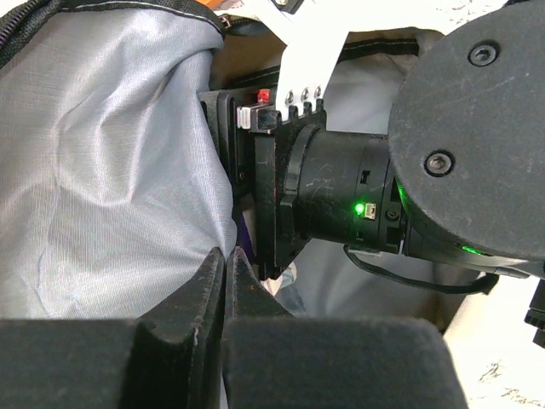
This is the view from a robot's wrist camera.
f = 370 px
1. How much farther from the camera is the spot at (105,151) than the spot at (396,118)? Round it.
around 8 cm
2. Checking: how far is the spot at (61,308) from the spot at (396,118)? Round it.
around 17 cm
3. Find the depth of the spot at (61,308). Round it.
around 17 cm
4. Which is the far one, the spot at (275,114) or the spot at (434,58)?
the spot at (275,114)
